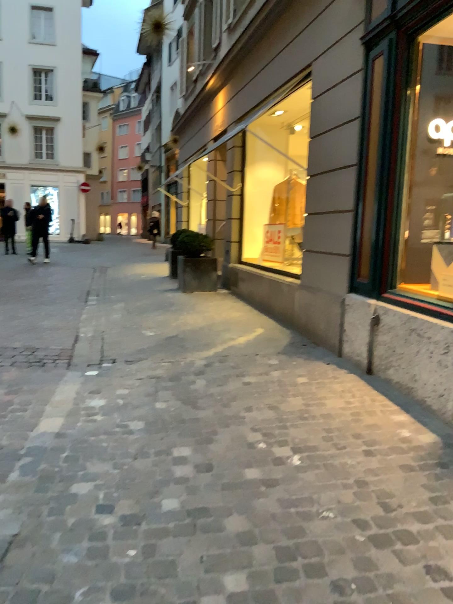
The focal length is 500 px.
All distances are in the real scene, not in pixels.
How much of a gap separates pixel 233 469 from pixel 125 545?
763mm

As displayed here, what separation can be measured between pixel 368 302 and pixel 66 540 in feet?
9.88

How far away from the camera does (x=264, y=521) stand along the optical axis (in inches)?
83.6

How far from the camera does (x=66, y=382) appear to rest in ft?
12.6

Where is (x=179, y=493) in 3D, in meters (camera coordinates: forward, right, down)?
(2.34, -0.22, 0.92)

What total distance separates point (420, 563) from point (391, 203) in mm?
2926

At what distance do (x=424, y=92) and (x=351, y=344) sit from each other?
2143mm

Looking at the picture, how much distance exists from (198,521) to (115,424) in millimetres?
1134

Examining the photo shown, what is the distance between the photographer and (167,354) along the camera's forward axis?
465 cm

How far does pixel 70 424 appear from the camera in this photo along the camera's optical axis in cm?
306

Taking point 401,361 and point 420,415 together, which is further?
point 401,361

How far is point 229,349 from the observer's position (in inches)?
191

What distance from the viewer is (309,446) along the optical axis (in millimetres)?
2846

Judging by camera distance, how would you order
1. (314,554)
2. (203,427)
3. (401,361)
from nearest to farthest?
(314,554) < (203,427) < (401,361)

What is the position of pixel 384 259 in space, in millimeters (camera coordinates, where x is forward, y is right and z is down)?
(4188, 1326, -299)

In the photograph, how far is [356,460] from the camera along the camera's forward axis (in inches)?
105

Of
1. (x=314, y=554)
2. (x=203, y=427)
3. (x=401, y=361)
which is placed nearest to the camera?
(x=314, y=554)

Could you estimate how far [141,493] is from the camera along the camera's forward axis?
2328 millimetres

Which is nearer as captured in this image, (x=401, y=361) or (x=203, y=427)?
(x=203, y=427)

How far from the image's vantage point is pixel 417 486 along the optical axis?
7.92 ft

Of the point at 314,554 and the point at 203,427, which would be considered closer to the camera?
the point at 314,554

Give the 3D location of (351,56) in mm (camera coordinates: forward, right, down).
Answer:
(4680, 1174, -2224)

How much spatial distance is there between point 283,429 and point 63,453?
4.19 feet
